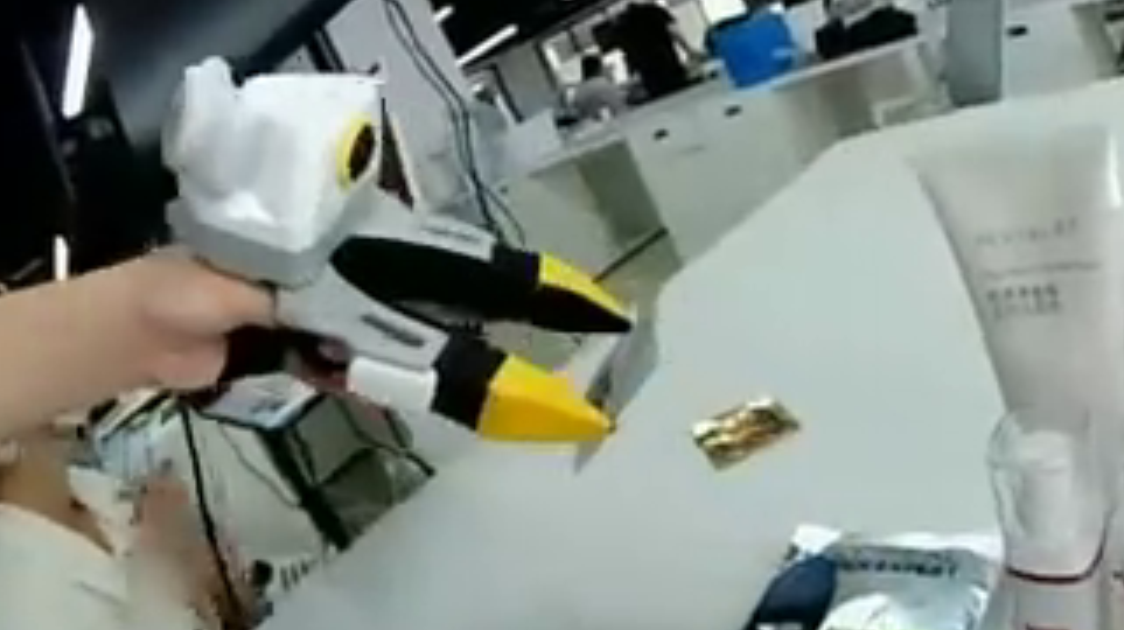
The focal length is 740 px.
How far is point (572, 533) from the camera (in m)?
0.478
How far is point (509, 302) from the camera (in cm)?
32.2
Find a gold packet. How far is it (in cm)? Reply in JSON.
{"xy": [751, 425], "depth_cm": 50.4}
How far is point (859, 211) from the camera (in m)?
0.830
